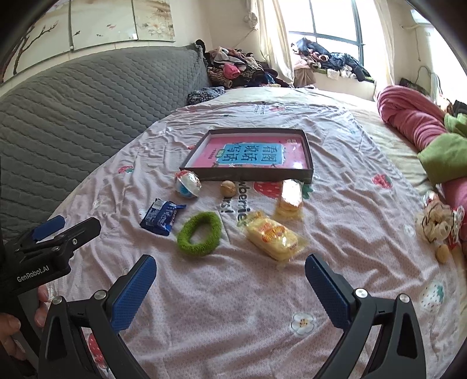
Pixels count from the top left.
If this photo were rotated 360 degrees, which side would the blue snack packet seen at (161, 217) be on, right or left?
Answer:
left
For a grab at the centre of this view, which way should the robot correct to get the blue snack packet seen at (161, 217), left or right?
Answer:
left
